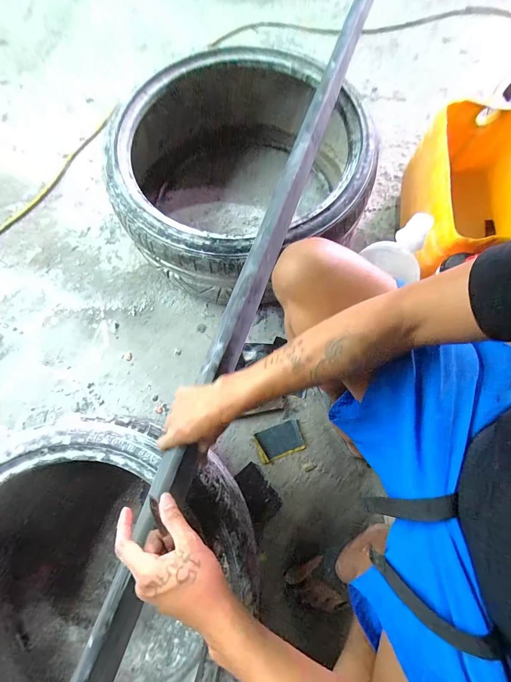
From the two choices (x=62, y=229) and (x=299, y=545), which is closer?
(x=299, y=545)

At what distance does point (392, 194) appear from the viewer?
0.867 m

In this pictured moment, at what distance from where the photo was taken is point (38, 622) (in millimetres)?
604

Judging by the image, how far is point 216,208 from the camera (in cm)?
89.6

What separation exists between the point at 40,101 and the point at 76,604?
1.561m

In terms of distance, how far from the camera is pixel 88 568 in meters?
0.651

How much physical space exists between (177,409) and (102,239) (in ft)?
2.276

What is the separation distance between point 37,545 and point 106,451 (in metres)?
0.354

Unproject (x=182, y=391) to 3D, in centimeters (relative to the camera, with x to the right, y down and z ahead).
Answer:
(-10.5, 7.3, 42.2)

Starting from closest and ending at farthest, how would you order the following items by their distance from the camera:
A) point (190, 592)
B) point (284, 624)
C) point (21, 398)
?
point (190, 592)
point (284, 624)
point (21, 398)

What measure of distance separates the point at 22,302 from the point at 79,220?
288 millimetres

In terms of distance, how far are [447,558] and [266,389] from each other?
0.270 metres

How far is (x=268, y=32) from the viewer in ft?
3.486

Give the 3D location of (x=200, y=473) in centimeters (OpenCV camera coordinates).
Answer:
(-9.4, 22.5, 49.7)

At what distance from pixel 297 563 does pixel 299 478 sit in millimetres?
162

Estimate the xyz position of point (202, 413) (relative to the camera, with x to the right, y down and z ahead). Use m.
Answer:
(-0.070, 0.094, 0.382)

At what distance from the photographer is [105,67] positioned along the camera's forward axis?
3.865ft

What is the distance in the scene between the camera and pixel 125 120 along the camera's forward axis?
669 millimetres

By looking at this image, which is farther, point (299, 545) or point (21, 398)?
point (21, 398)

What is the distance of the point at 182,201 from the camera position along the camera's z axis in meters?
0.915

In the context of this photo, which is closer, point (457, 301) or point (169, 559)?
point (457, 301)

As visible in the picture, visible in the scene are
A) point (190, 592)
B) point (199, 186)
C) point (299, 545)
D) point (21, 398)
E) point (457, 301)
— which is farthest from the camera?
point (199, 186)

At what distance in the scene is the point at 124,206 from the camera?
0.608m
